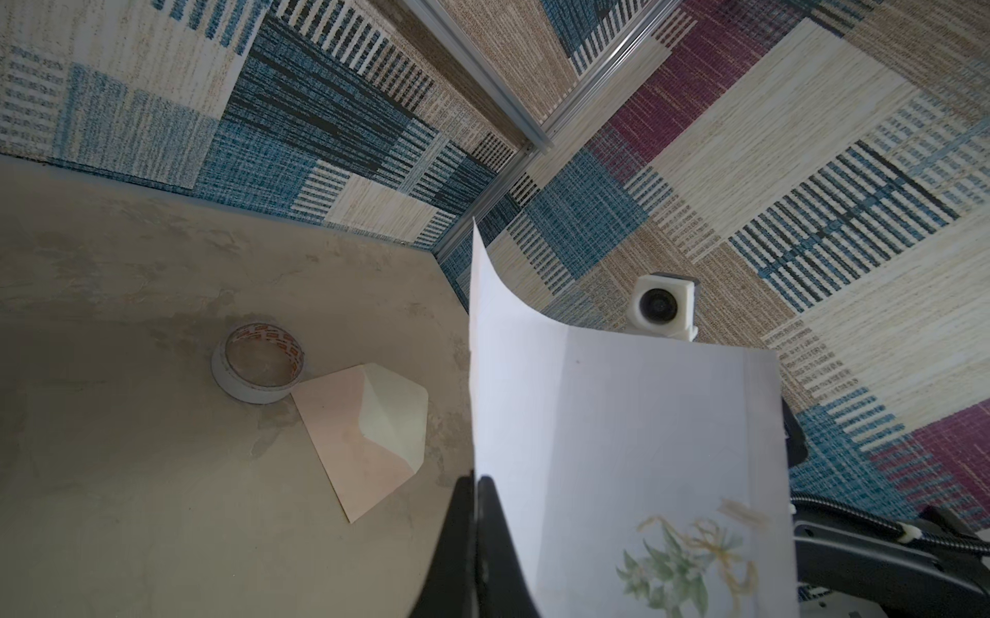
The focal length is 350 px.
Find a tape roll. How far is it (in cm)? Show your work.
Pixel: (256, 382)
Endpoints: (229, 394), (287, 331)
Size in pixels = sqrt((287 - 229)**2 + (394 - 331)**2) = 86 px
Actual size ~ 9.2 cm
Distance = focal length * actual size / size in pixels = 350 * 9.2 / 86 = 37.4 cm
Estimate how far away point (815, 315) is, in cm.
56.6
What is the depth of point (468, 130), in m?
0.709
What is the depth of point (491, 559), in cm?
6.5
